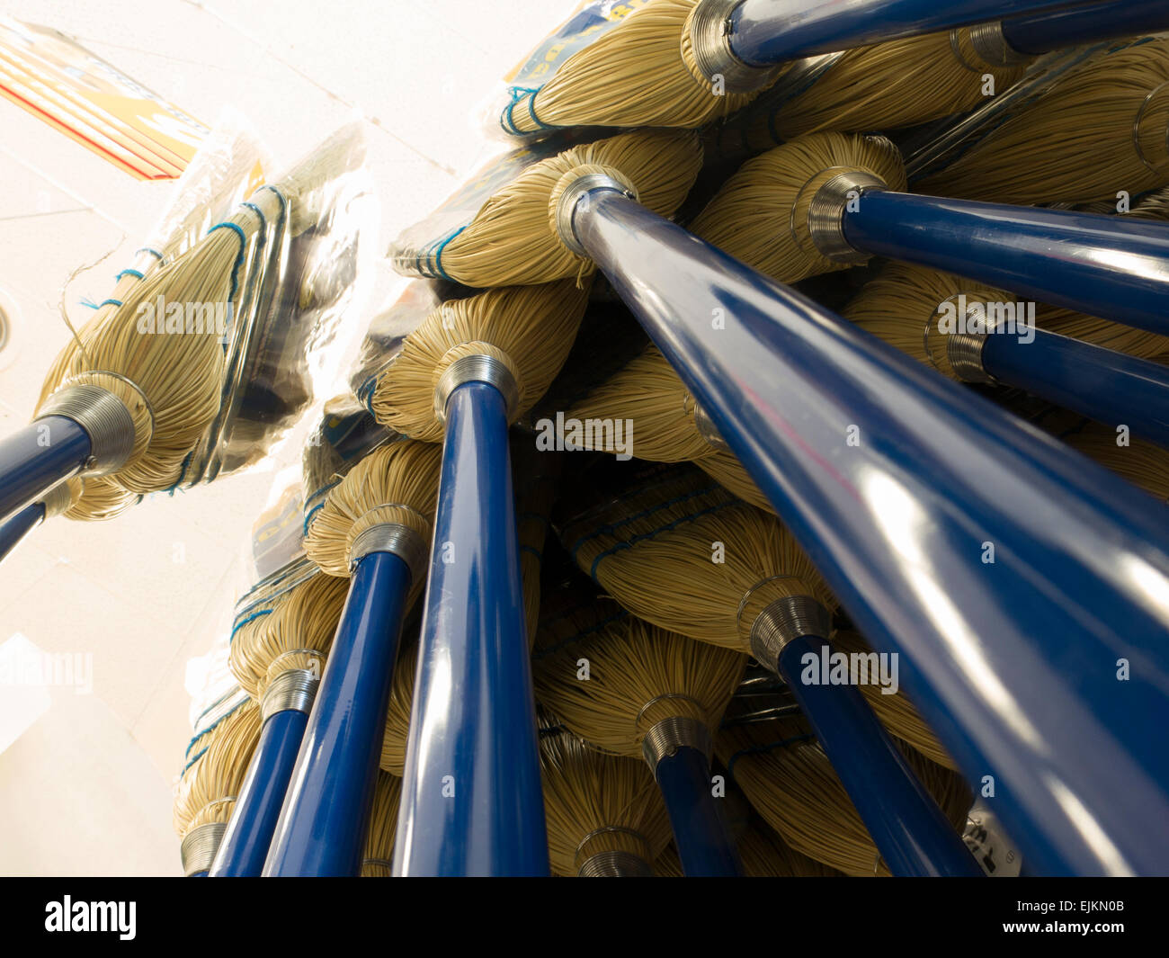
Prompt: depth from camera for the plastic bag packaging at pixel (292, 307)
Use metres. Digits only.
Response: 0.981

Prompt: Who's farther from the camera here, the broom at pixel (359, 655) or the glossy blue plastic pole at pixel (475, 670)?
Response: broom

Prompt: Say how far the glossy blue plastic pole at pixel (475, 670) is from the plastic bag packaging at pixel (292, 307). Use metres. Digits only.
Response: 0.500

